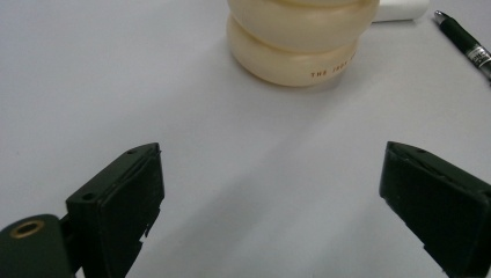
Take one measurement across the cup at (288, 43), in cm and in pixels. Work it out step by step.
True span ≈ 9.4 cm
Endpoints: (228, 43), (357, 43)
Span in pixels = 357 - 228 = 129 px
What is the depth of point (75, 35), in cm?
21.3
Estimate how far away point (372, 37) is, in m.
0.231
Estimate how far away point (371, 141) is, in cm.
17.4
